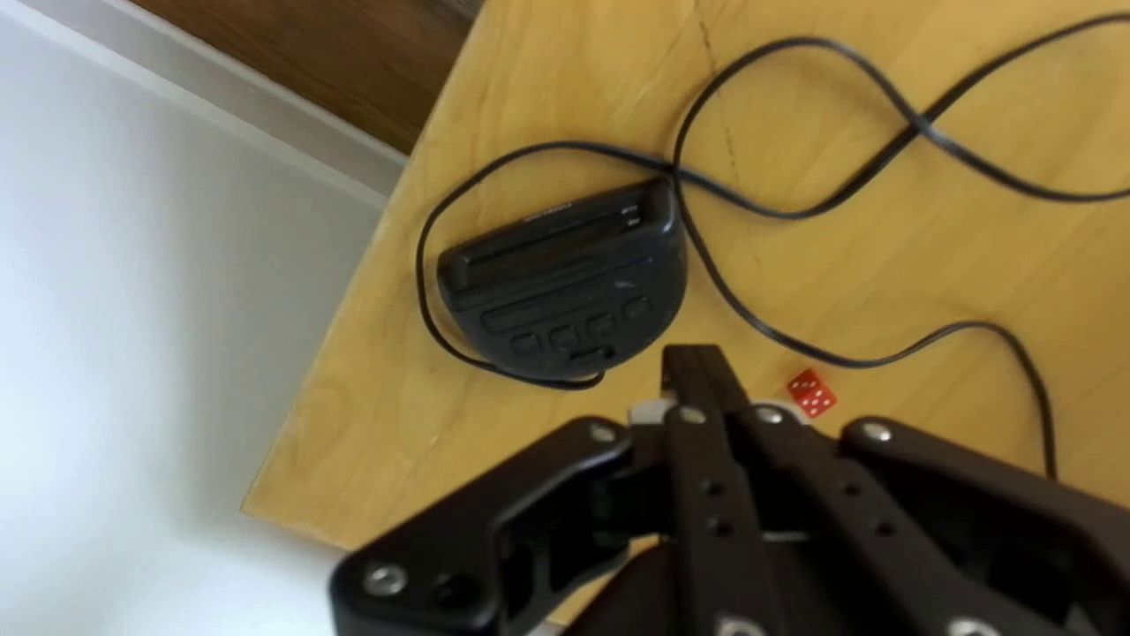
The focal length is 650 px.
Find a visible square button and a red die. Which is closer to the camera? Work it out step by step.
Visible square button: at (562, 336), depth ≈ 25.8 cm
Red die: at (814, 396), depth ≈ 31.0 cm
Comparison: 25.8 < 31.0
Closer: visible square button
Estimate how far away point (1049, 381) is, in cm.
33.0
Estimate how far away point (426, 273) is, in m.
0.28
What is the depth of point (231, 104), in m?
0.84
